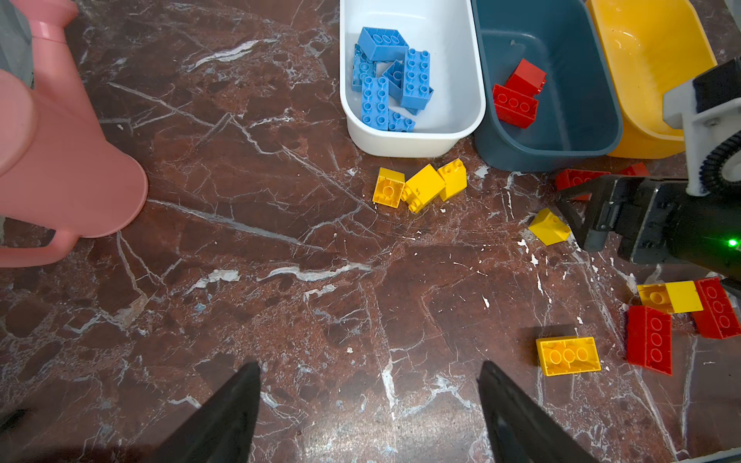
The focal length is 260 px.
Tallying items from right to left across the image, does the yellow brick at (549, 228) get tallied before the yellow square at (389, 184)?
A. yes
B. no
A.
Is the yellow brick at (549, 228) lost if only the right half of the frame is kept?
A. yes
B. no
B.
